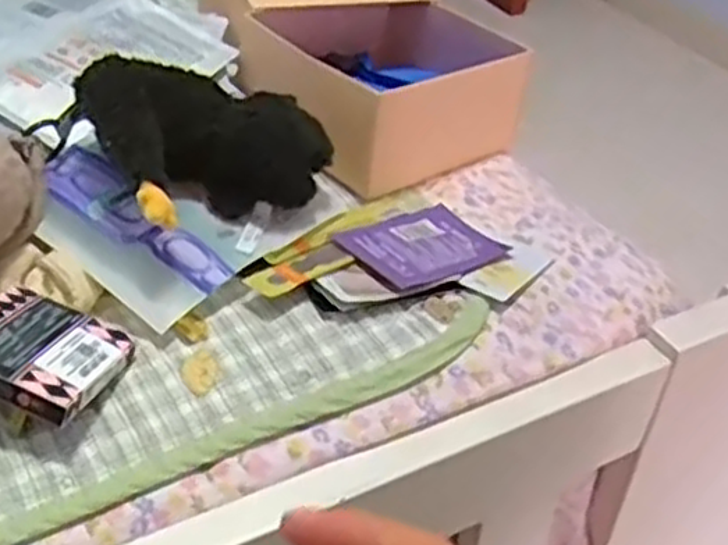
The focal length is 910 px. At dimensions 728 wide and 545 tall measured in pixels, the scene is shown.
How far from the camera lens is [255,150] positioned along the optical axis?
20.57 inches

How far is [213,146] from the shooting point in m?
0.525

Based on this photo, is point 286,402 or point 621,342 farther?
point 621,342

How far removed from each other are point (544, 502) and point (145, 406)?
0.297m

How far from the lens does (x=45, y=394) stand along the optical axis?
15.99 inches

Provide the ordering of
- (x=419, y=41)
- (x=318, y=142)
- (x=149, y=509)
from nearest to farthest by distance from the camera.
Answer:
(x=149, y=509), (x=318, y=142), (x=419, y=41)

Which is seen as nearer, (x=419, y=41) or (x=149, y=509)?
(x=149, y=509)

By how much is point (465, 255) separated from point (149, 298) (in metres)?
0.187

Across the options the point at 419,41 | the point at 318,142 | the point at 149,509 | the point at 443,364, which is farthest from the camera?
the point at 419,41

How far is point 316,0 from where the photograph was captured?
673 millimetres

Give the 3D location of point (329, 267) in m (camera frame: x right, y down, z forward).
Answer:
(-0.020, -0.003, 0.515)

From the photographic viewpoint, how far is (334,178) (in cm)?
60.9

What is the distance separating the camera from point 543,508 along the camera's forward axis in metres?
0.615

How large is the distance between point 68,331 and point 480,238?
0.827 feet

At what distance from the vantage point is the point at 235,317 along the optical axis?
49.7 centimetres

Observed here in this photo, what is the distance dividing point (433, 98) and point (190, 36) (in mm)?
184

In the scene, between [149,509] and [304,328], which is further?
[304,328]

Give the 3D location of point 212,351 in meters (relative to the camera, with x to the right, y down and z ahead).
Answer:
(-0.080, 0.041, 0.474)

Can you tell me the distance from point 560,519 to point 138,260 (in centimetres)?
32.3

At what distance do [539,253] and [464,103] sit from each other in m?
0.158

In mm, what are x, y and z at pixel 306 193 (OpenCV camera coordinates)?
(-34, -46, 534)

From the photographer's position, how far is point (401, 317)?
502mm

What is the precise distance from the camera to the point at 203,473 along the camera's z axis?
431 mm
